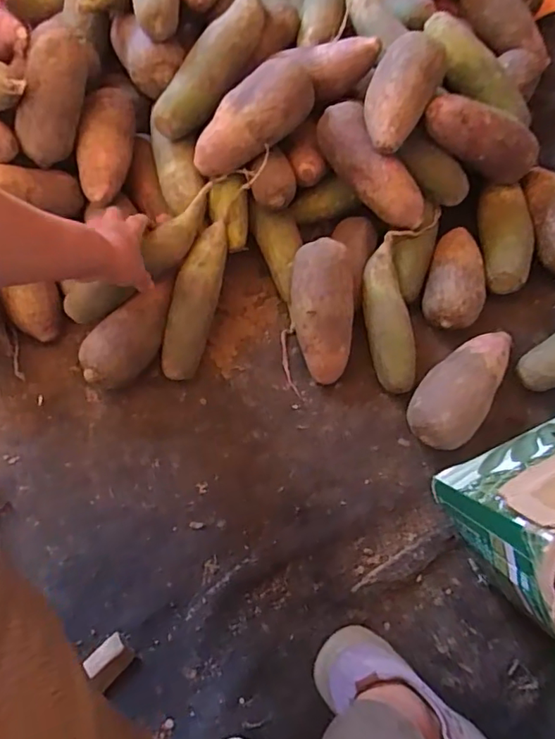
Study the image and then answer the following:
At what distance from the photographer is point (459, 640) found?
57.7cm

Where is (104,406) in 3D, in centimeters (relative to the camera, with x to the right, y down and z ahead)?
(-20.8, 4.5, 66.5)

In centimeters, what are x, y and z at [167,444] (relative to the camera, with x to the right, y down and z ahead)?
(-13.1, 8.9, 65.6)

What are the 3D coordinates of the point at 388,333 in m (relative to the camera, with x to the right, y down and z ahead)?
(0.127, -0.042, 0.634)

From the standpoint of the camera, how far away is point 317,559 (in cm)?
60.7

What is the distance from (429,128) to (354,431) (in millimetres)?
351

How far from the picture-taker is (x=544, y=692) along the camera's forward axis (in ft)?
1.82

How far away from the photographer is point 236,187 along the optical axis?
64.5 centimetres

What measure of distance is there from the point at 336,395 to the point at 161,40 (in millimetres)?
454

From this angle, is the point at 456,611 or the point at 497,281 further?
the point at 497,281

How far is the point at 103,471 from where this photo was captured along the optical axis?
0.64 meters

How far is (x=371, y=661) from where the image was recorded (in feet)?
1.68

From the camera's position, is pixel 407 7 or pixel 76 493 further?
pixel 407 7

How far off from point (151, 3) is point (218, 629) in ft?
2.24

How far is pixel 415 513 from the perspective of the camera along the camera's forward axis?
24.32 inches

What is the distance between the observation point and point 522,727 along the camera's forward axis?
555mm

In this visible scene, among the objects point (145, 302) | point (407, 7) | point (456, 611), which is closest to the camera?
point (456, 611)

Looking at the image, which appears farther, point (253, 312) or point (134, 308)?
point (253, 312)

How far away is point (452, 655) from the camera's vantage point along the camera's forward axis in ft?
1.88

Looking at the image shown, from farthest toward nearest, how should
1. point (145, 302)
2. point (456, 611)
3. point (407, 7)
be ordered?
point (407, 7), point (145, 302), point (456, 611)

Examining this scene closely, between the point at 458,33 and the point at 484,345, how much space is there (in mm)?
385

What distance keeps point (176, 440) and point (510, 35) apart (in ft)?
2.31

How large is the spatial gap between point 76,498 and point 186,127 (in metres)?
0.45
